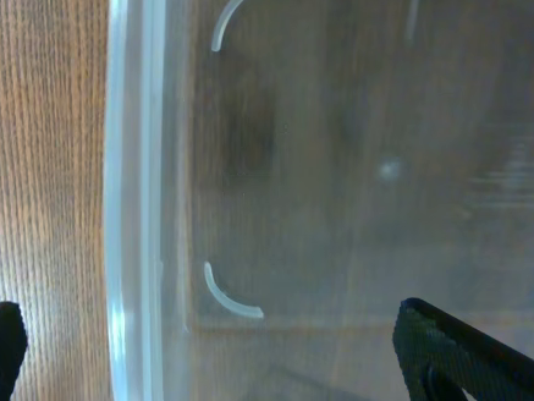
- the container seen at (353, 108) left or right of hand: right
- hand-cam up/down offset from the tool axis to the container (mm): up by 28
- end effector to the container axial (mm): 90
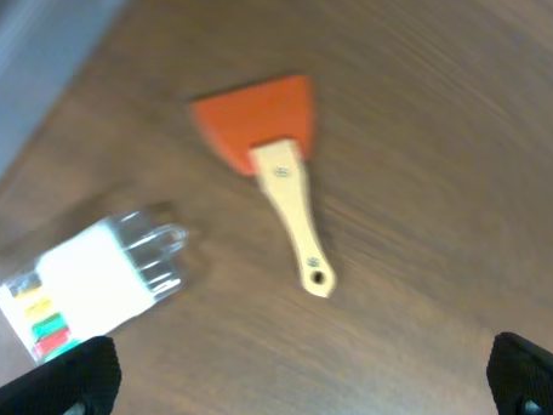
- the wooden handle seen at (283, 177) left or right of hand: left
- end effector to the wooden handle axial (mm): 224
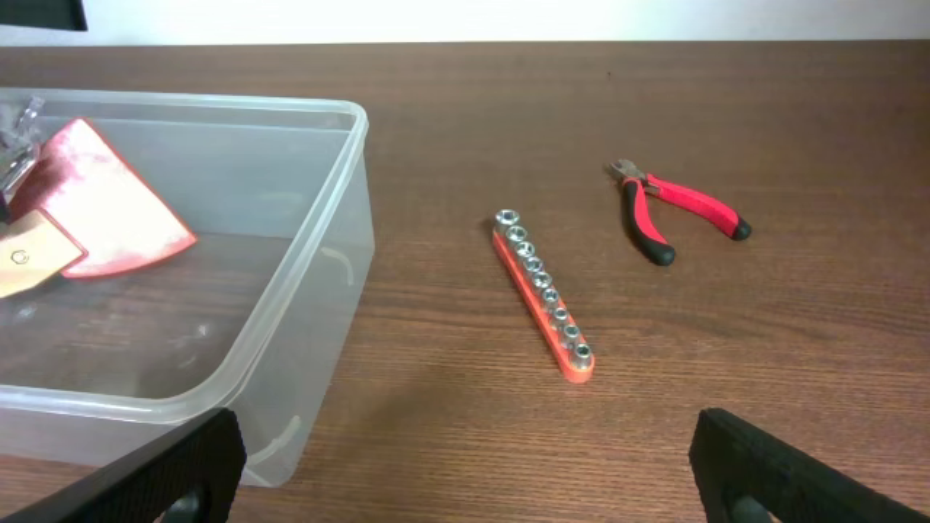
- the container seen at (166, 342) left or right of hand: left
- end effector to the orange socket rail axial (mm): 126
